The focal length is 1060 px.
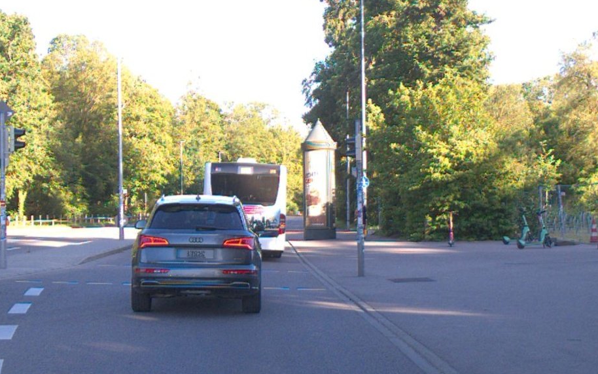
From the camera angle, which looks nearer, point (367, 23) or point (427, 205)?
point (427, 205)

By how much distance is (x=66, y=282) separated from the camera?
1920 centimetres

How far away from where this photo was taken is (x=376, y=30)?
65.7m

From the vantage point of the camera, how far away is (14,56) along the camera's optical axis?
7791 centimetres

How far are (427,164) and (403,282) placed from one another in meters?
24.6

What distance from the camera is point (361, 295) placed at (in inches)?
688

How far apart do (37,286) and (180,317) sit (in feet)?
18.1

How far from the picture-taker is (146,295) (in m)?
14.4

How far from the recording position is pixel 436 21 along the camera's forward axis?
198 ft

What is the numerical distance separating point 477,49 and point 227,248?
51.6m

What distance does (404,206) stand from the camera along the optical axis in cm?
4942

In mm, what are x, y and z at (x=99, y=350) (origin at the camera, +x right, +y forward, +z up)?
(-2012, 10516, -1567)

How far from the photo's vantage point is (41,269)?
23034 mm

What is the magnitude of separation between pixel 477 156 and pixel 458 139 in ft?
7.83

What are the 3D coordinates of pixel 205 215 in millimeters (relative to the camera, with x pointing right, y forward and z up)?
(-1283, 14357, -367)

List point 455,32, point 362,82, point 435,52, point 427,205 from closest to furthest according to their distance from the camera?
point 427,205 < point 435,52 < point 455,32 < point 362,82

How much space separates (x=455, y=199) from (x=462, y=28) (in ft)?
78.3

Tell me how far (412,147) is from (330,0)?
33.4 m

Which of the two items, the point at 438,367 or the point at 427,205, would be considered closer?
the point at 438,367

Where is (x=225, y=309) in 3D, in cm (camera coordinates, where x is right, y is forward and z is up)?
(-105, 1495, -165)

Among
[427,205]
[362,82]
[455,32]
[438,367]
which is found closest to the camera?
[438,367]

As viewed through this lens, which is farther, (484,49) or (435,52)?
(484,49)

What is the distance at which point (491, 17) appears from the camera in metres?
60.4
